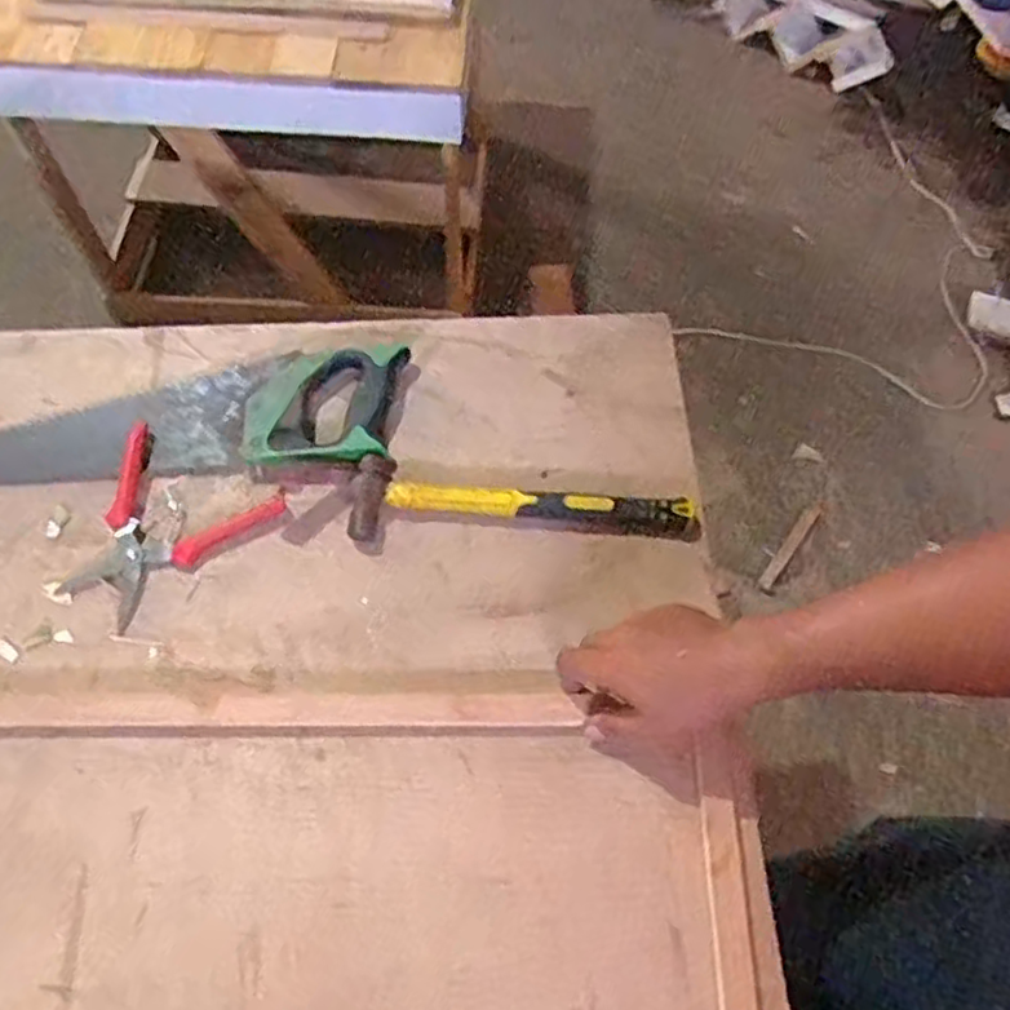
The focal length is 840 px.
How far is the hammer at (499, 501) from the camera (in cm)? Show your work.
Opposite edges: (350, 499), (688, 499)
Physical size across the line of sight ≈ 28.6 cm
Apparent size = 688 - 350 = 338 px
Depth = focal length × physical size / apparent size = 840 × 28.6 / 338 = 71.1 cm
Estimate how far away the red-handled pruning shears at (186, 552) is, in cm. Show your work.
Opposite edges: (144, 422), (52, 598)
Physical size across the line of sight ≈ 16.5 cm
Apparent size = √((144 - 52)² + (598 - 422)²) = 199 px
Depth = focal length × physical size / apparent size = 840 × 16.5 / 199 = 69.6 cm
